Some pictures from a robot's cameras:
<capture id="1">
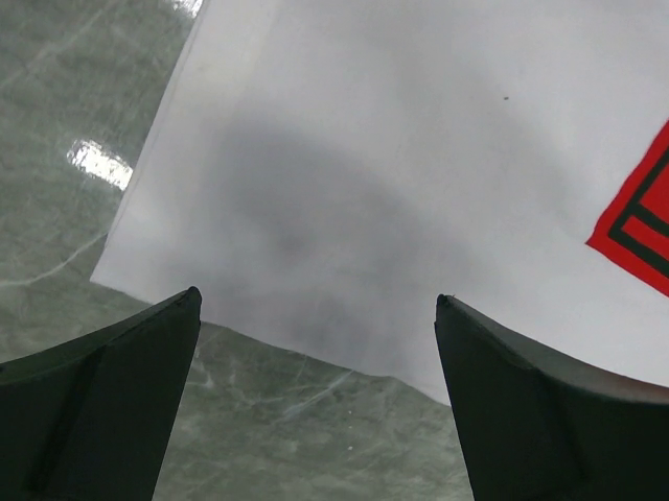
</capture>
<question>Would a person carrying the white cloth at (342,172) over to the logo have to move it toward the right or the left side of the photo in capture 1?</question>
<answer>right</answer>
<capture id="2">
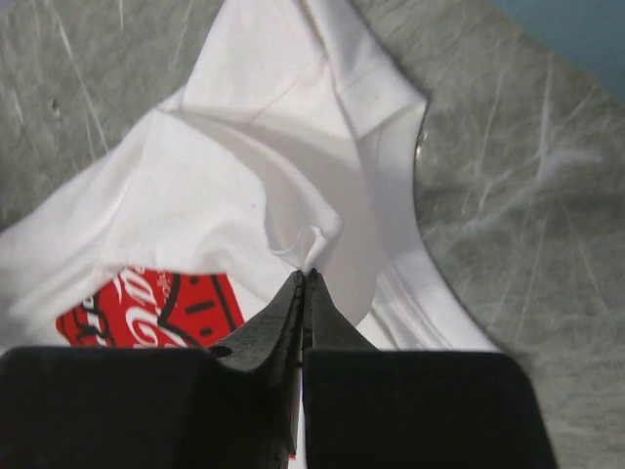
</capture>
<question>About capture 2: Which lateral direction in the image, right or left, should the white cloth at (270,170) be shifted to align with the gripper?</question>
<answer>right</answer>
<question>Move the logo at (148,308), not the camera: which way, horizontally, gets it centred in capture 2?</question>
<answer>right</answer>
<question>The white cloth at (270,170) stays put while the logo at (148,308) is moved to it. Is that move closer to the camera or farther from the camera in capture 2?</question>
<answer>closer</answer>
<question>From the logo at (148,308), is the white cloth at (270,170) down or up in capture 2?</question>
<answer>up</answer>
